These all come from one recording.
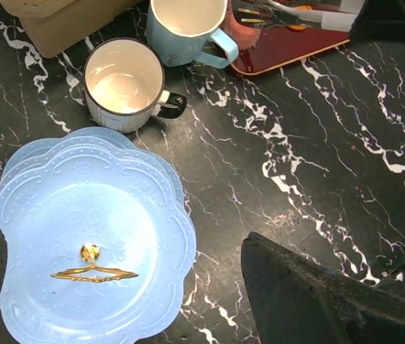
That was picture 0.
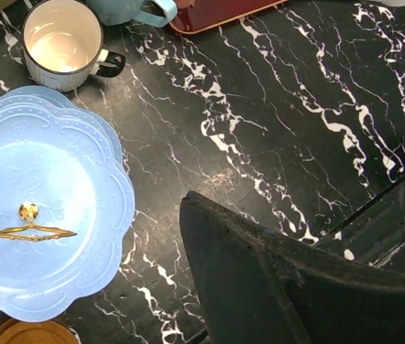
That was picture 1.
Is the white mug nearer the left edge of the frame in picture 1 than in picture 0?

Yes

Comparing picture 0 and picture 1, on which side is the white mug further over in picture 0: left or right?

Right

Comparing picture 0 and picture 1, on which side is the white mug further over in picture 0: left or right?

Right

